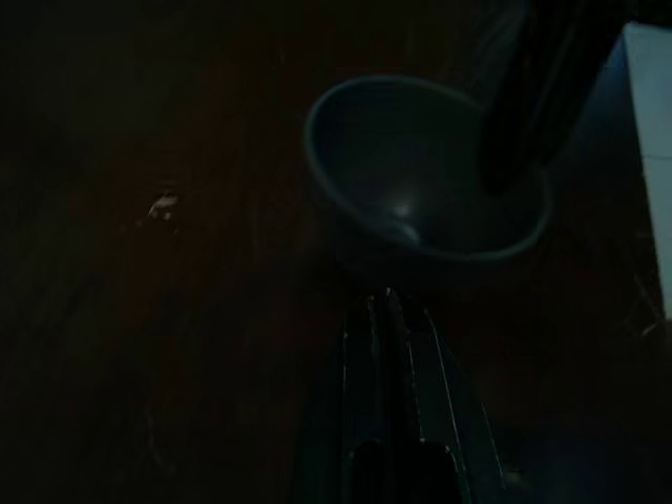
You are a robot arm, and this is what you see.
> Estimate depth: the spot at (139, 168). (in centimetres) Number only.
21.6
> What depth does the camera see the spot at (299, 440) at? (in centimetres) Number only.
6.6
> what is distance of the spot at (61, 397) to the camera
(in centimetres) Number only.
15.0
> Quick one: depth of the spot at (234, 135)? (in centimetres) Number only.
23.6
